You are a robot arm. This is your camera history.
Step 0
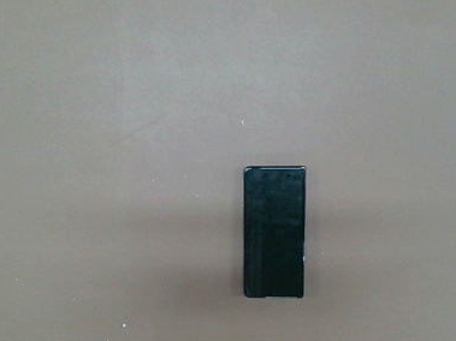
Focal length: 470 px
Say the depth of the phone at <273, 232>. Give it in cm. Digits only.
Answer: 54.0
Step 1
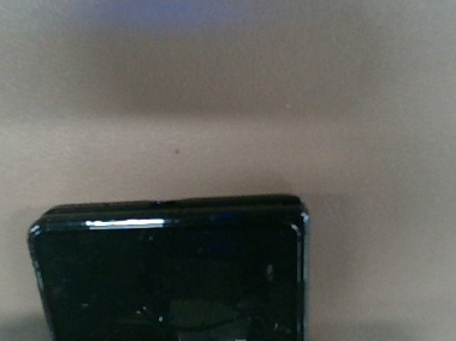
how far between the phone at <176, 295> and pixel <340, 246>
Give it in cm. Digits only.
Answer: 4.6
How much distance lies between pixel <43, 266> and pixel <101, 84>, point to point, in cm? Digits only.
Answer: 4.9
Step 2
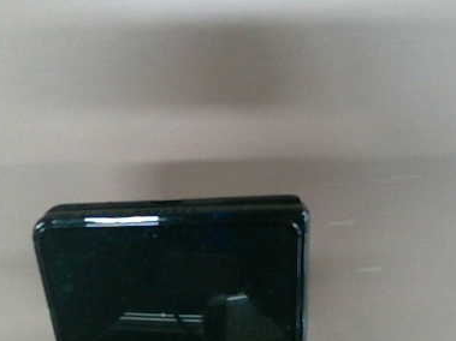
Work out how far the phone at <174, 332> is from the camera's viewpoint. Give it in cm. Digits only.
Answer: 12.7
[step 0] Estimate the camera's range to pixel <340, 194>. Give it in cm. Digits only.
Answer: 54.6
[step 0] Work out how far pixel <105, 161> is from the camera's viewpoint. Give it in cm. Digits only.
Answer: 54.0
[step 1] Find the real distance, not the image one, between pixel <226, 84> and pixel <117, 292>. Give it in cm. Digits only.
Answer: 6.0
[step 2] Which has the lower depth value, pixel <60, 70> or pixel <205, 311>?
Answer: pixel <205, 311>
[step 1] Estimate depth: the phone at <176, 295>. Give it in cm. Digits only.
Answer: 12.0
